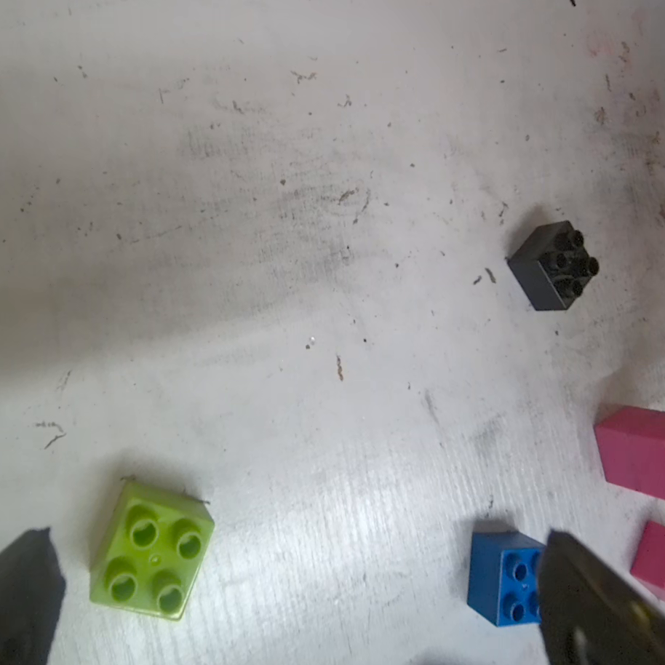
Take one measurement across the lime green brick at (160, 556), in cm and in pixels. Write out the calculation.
Real span ≈ 3.3 cm
Edge pixels: (104, 536), (198, 570)
Apparent span = √((198 − 104)² + (570 − 536)²) = 100 px
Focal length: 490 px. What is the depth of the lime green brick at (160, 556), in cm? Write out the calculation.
Depth = focal length × real span ÷ apparent span = 490 × 3.3 ÷ 100 = 16.2 cm
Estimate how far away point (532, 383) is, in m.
0.258
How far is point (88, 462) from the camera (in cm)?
17.4
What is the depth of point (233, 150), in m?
0.203
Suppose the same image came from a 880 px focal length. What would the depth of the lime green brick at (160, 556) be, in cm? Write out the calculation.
Depth = focal length × real span ÷ apparent span = 880 × 3.3 ÷ 100 = 29.0 cm
